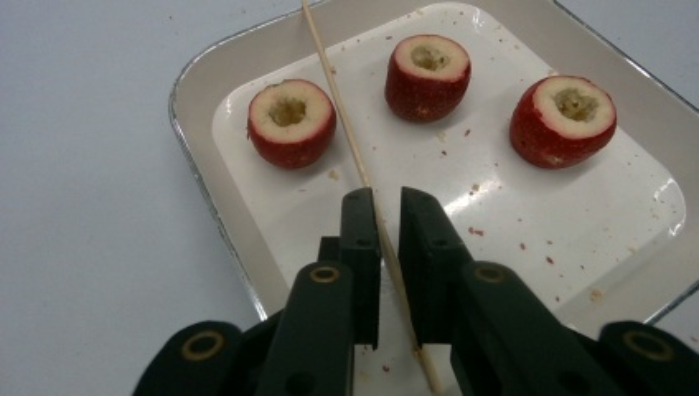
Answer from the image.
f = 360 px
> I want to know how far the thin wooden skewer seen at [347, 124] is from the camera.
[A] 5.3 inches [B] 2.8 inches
A
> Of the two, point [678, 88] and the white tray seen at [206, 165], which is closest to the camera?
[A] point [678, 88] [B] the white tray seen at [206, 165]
B
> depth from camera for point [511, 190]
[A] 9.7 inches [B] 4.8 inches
B
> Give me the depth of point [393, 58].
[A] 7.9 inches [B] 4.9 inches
B
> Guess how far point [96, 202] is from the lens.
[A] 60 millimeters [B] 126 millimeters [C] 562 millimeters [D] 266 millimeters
B
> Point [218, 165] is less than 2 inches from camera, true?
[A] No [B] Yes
A
